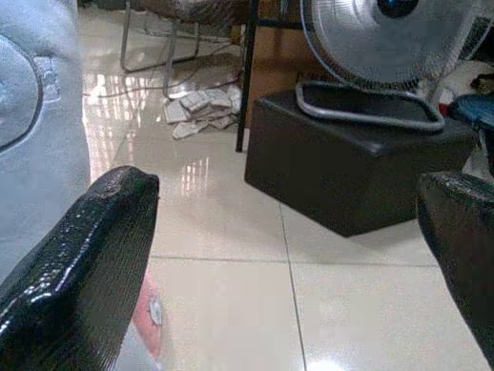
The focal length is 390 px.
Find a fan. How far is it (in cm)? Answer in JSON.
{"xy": [401, 10], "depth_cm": 87.3}
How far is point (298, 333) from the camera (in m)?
0.840
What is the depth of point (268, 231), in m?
1.063
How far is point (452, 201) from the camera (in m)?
0.085
